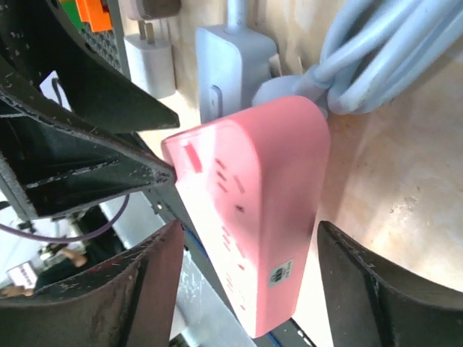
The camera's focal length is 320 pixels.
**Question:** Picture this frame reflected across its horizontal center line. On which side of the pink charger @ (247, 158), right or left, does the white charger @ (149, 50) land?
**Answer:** Left.

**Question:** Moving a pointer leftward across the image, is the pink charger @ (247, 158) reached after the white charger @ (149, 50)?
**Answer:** No.

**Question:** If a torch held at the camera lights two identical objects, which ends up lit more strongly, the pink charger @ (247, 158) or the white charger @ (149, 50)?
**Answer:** The pink charger.

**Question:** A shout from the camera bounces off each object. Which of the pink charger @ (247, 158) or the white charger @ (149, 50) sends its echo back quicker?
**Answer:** The pink charger.

